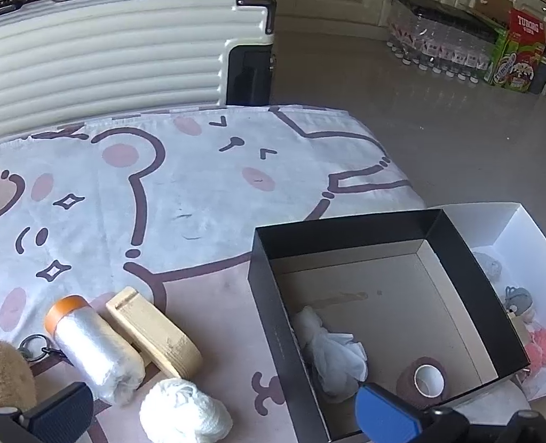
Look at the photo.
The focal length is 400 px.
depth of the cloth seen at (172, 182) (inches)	18.1
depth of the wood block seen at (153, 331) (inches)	11.0
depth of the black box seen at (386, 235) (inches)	15.4
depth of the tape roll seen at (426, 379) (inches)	12.0
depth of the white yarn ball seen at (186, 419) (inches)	9.2
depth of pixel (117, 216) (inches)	16.2
